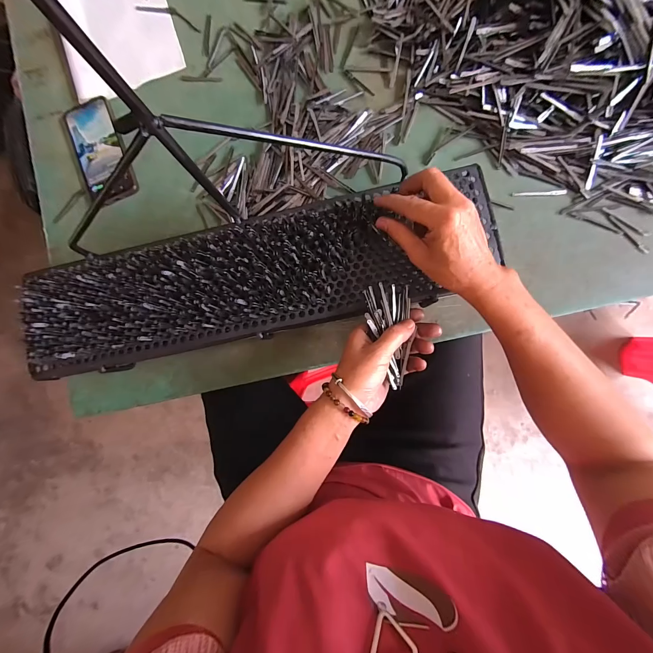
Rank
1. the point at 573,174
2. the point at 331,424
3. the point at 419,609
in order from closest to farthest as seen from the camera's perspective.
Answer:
1. the point at 419,609
2. the point at 331,424
3. the point at 573,174

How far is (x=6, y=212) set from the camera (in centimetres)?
117.2

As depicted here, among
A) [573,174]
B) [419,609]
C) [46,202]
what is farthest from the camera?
[46,202]

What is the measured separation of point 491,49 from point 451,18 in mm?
73

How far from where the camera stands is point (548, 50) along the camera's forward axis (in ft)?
1.182

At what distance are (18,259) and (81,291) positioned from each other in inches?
51.41

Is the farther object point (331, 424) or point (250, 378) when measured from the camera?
point (250, 378)

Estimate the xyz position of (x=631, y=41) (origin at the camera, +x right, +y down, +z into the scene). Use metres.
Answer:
(0.364, -0.339, 0.352)

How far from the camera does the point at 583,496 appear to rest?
0.284 m

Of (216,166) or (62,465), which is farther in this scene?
(62,465)

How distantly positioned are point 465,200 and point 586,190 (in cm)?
26.4

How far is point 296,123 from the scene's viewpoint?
0.425m

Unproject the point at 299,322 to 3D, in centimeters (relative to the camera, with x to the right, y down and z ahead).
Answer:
(-3.3, -0.5, 35.5)

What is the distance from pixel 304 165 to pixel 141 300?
28.6cm

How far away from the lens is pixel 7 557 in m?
1.188

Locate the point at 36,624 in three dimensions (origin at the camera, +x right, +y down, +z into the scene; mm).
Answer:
(-1186, 1217, 1208)

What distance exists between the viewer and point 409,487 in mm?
368

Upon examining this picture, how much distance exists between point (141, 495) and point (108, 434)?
26.0 cm

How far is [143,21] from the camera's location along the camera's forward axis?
46.2 cm

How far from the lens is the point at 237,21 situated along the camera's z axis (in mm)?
455

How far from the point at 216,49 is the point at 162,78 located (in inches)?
3.74

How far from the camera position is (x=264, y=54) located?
444mm

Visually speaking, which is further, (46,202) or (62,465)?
(62,465)
